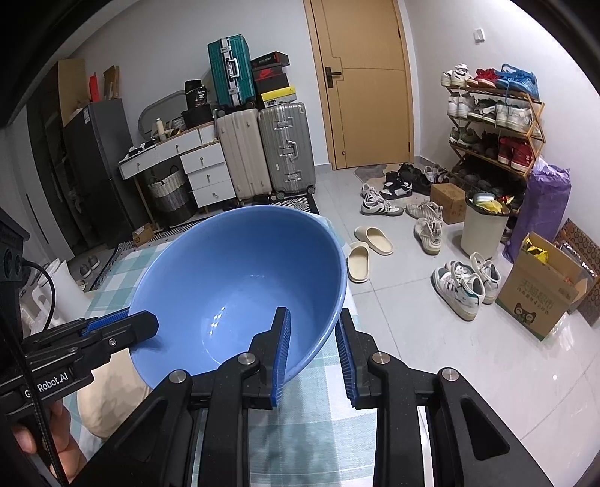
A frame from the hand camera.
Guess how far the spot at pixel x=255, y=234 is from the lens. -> Depth: 224 mm.
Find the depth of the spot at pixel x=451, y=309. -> Around 869 mm.
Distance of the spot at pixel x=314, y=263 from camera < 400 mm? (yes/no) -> Yes.
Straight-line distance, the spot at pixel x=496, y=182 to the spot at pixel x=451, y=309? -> roughly 993 mm
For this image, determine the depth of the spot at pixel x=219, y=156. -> Estimated at 1683 mm.
